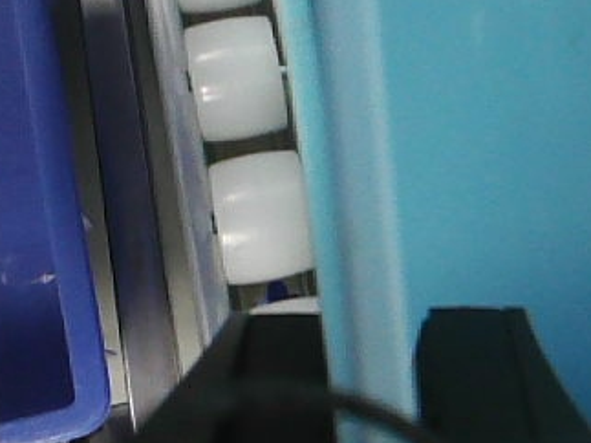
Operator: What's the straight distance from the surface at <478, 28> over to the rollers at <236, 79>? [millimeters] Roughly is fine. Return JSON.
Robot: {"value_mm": 74}
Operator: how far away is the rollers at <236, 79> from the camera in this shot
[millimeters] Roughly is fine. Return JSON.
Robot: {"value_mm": 227}
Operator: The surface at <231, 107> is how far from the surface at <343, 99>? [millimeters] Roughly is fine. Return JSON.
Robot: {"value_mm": 107}
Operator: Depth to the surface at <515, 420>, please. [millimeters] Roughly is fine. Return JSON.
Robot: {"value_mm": 87}
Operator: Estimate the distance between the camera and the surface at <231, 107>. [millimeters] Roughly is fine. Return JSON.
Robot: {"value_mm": 228}
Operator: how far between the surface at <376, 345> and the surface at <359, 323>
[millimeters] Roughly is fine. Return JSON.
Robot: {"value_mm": 4}
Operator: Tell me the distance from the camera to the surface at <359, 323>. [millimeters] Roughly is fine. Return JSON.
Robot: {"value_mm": 108}
